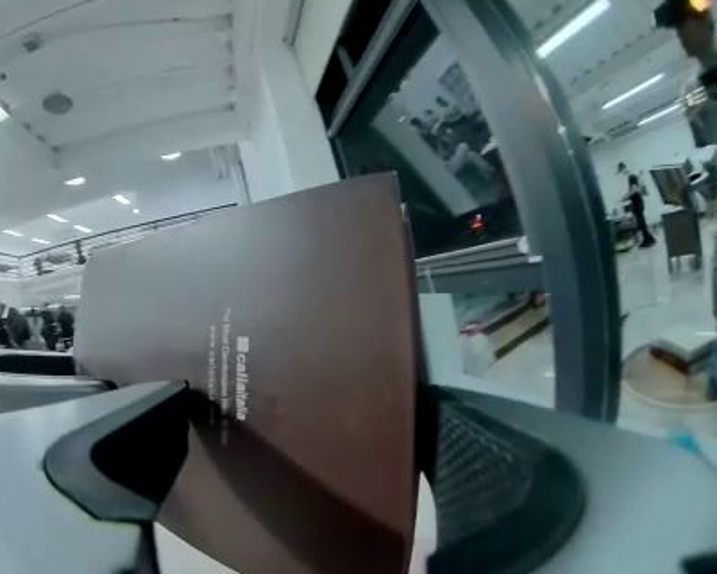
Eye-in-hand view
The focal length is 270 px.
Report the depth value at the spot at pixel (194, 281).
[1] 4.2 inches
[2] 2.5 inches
1
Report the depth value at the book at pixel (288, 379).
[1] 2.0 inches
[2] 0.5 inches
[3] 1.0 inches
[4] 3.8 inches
4
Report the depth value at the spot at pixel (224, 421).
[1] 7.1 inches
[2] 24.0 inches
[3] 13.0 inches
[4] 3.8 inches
4
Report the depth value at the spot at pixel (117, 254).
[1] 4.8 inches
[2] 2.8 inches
1
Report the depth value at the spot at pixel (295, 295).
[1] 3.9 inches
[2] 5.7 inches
1
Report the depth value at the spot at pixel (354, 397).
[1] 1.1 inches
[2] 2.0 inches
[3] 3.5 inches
3
